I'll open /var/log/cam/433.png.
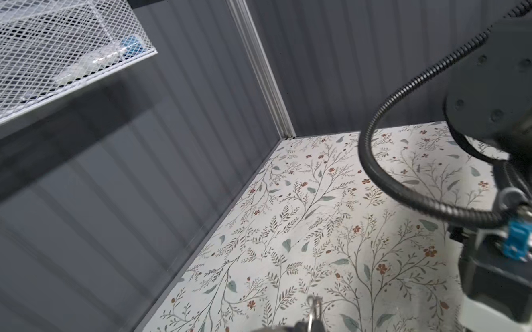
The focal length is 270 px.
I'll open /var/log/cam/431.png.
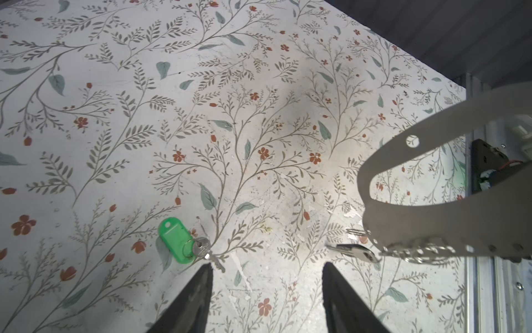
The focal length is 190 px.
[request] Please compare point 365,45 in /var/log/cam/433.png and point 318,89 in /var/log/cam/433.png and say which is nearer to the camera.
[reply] Point 365,45 in /var/log/cam/433.png
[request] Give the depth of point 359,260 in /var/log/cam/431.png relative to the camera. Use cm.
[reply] 22.9 centimeters
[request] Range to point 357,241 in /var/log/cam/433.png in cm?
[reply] 44.0 centimeters
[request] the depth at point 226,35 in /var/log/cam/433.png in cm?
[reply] 76.4 centimeters
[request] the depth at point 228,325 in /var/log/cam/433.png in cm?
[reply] 42.6 centimeters
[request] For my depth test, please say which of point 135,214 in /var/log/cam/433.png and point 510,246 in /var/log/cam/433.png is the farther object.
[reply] Point 135,214 in /var/log/cam/433.png
